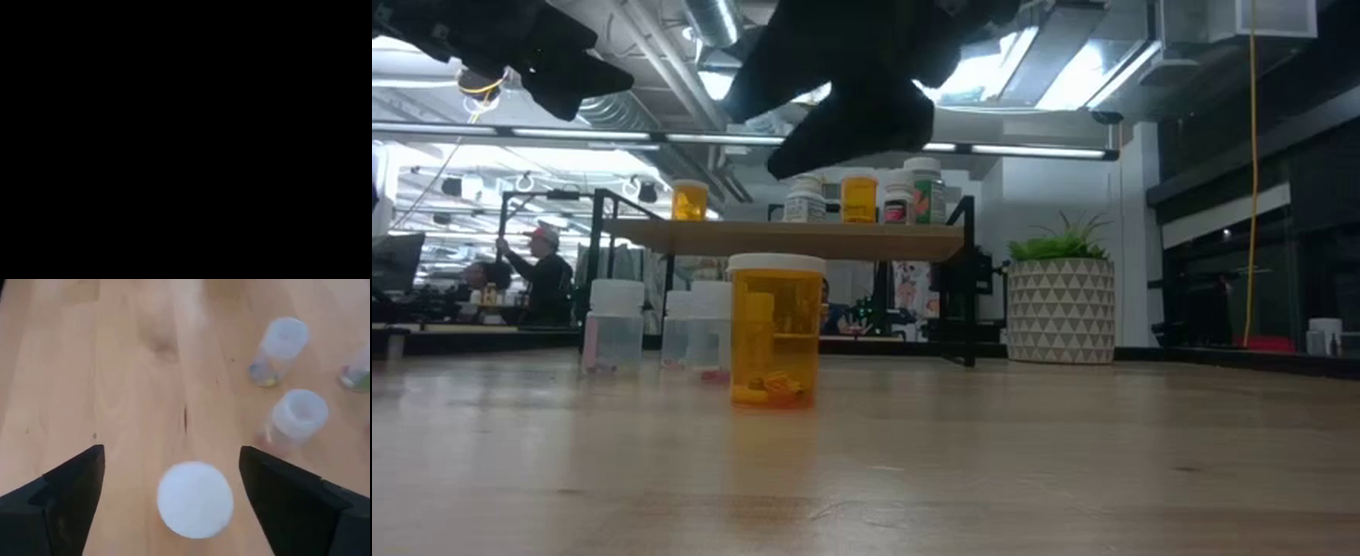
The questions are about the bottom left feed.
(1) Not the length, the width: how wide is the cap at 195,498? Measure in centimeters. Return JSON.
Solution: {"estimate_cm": 4}
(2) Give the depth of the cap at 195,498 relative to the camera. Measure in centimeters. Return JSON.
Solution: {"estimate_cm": 15}
